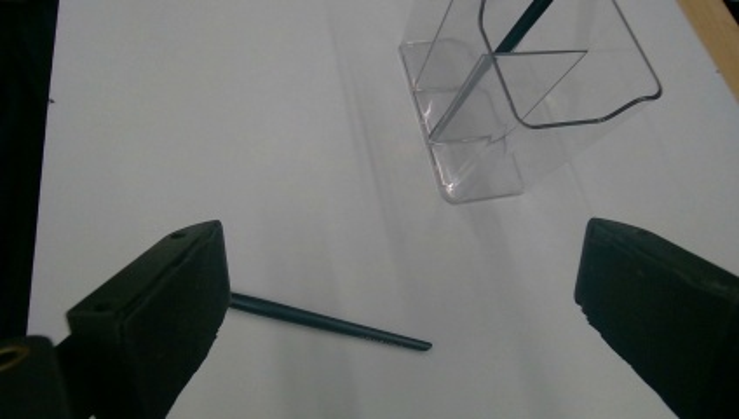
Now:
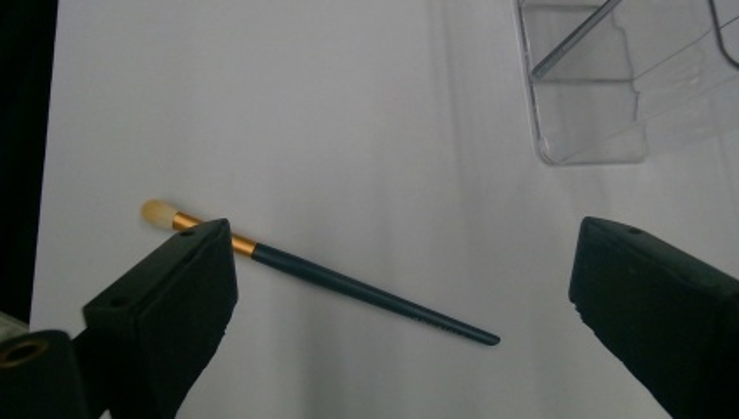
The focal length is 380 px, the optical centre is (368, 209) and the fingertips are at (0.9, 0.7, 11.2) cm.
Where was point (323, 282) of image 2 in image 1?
[283, 317]
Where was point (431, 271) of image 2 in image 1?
[369, 297]
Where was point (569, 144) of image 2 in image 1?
[464, 186]
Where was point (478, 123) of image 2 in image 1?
[393, 178]
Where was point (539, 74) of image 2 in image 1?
[434, 137]
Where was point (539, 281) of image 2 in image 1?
[458, 296]
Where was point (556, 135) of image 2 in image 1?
[454, 180]
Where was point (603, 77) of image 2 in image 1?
[482, 135]
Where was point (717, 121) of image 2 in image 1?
[568, 155]
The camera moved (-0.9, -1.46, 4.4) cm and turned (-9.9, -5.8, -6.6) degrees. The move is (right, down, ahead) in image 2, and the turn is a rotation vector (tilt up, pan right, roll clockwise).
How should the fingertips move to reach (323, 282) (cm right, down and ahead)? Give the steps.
Match in image 1: (283, 317)
Lens distortion: small
Corrected for the turn = (283, 317) rotated by (9.9, 5.8, 6.6) degrees = (317, 240)
Parallax in y = 240 - 282 = -42 px
Pixels from centre = 240 - 209 = 31 px
Depth = (focal length * move down - pixels from centre * move ahead) / parallax = (380 * (-1.46) - 31 * 4.4) / (-42) = (-554.8 - 136.4) / (-42) = -691.2 / (-42) = 16.5 cm
Right of the camera = (x - centre x) * depth / focal length = (323 - 368) * 16.5 / 380 = -2.0 cm
Down from the camera = (y - centre y) * depth / focal length = (282 - 209) * 16.5 / 380 = 3.2 cm
From the fingertips = (right, down, depth) - fingertips = (-2.0, 3.2, 16.5) - (0.9, 0.7, 11.2) = (-2.9, 2.5, 5.3) cm
Between the fingers? no
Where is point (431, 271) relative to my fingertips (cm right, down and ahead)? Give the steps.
Match in image 1: (369, 297)
Lens distortion: small
Corrected for the turn = (369, 297) rotated by (9.9, 5.8, 6.6) degrees = (401, 232)
Parallax in y = 232 - 271 = -39 px
Pixels from centre = 232 - 209 = 23 px
Depth = (focal length * move down - pixels from centre * move ahead) / parallax = (380 * (-1.46) - 23 * 4.4) / (-39) = (-554.8 - 101.2) / (-39) = -656 / (-39) = 16.8 cm
Right of the camera = (x - centre x) * depth / focal length = (431 - 368) * 16.8 / 380 = 2.8 cm
Down from the camera = (y - centre y) * depth / focal length = (271 - 209) * 16.8 / 380 = 2.7 cm
From the fingertips = (right, down, depth) - fingertips = (2.8, 2.7, 16.8) - (0.9, 0.7, 11.2) = (1.9, 2.0, 5.6) cm
Between the fingers? no
